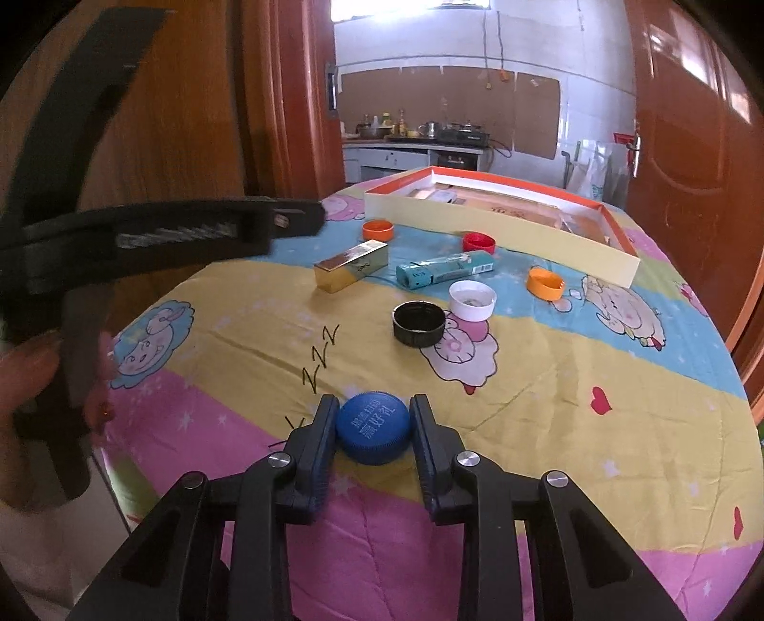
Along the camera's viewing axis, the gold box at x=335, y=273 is 0.198 meters out.
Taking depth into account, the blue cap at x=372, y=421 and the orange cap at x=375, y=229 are 0.218 meters apart.
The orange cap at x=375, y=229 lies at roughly 0.279 meters from the camera.
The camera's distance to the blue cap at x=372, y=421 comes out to 0.105 meters.
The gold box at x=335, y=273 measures 0.024 meters across.
